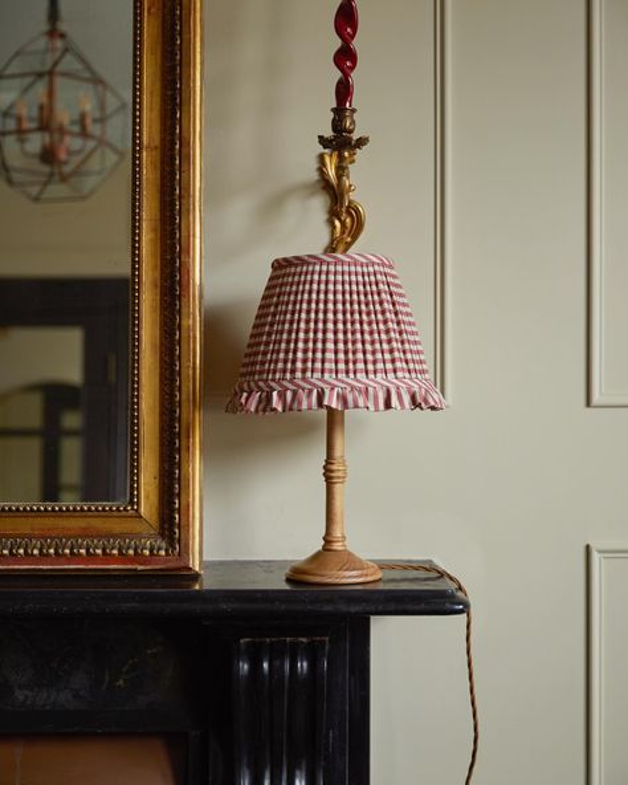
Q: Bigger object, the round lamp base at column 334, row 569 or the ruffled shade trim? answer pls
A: The ruffled shade trim is physically larger.
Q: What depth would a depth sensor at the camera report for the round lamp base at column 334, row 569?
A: Its depth is about 6.5 feet.
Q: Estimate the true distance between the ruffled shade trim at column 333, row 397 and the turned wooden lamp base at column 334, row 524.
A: They're about 0.6 feet apart.
